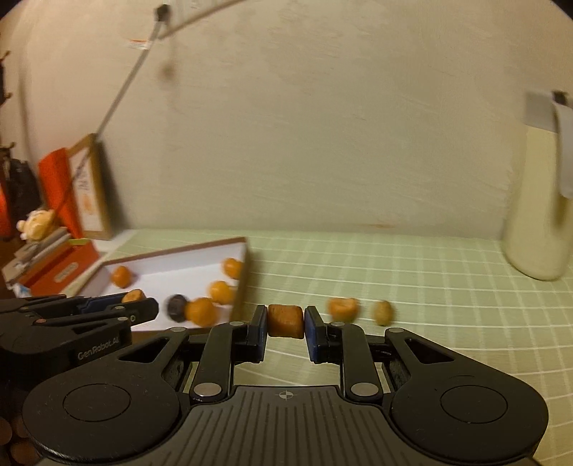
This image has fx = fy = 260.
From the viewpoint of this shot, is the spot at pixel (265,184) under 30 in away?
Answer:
yes
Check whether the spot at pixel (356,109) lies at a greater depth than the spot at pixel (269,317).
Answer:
yes
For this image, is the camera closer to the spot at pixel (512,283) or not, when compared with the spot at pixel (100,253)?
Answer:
yes
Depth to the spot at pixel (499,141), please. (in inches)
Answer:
13
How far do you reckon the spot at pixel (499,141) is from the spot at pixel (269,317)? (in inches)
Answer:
18
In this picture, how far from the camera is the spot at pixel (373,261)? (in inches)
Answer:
16
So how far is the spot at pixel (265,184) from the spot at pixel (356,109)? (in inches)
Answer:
9
